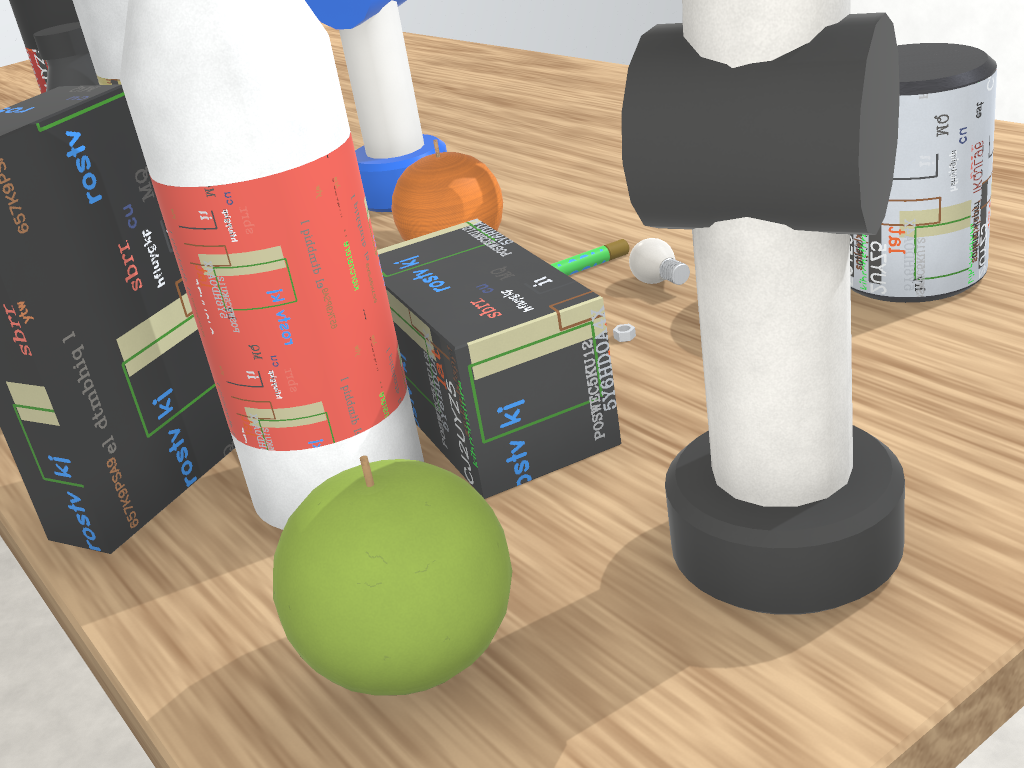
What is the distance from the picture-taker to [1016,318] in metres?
0.54

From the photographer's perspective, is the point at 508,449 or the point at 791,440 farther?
the point at 508,449

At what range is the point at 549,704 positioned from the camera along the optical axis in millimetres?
372

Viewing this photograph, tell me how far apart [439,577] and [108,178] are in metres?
0.23

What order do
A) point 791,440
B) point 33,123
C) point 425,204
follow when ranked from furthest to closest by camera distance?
point 425,204 > point 33,123 > point 791,440

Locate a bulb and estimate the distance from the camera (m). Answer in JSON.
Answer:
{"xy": [657, 263], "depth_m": 0.620}

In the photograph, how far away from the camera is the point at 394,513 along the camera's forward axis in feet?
1.16

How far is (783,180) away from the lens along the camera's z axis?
12.67 inches

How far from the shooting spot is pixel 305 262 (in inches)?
16.70

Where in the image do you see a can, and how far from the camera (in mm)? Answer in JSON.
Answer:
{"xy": [935, 180], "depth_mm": 538}

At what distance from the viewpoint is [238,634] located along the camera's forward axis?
1.400 ft

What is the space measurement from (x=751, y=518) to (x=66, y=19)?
0.51 meters

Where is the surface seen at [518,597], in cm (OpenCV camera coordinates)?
(0.2, 7.7, 42.1)

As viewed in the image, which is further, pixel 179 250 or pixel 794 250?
pixel 179 250

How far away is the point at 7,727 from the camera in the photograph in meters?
1.83

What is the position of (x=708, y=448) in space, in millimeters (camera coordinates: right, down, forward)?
(71, 23, 423)

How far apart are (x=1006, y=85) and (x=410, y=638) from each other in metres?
3.47

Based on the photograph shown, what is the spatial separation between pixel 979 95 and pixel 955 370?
12.6 cm

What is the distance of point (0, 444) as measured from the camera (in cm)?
58.9
